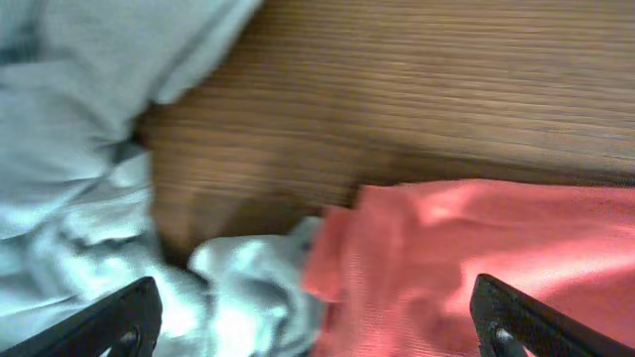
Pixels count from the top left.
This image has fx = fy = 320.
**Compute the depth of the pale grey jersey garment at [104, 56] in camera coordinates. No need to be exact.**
15 centimetres.

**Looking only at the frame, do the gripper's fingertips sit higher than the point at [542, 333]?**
Yes.

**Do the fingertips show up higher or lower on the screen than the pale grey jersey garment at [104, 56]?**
Lower.

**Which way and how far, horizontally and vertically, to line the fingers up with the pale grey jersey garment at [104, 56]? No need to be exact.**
10 centimetres left and 6 centimetres up.

